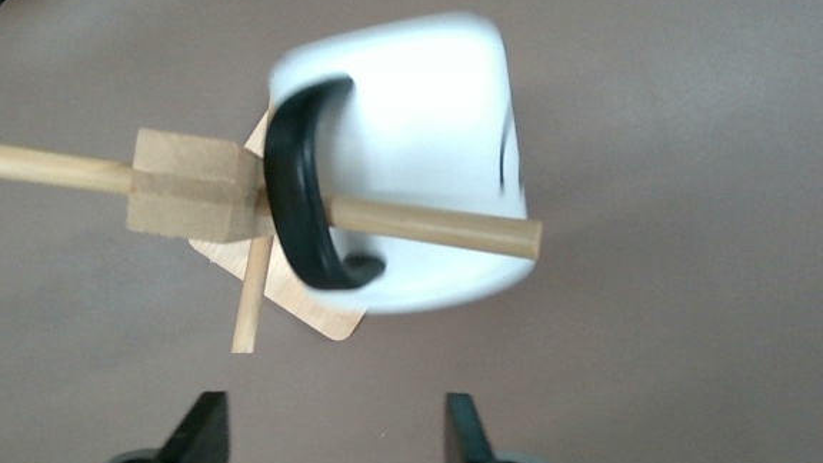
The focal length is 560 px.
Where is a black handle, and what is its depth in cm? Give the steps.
Pixel: (295, 193)
Opposite edges: (302, 91), (336, 290)
Size in the image = √((336 − 302)² + (290 − 91)²) = 202 px
Physical size ≈ 5.8 cm
Depth = focal length × physical size / size in the image = 560 × 5.8 / 202 = 16.1 cm
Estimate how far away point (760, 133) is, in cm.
47.2
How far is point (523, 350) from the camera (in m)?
0.473
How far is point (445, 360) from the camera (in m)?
0.473
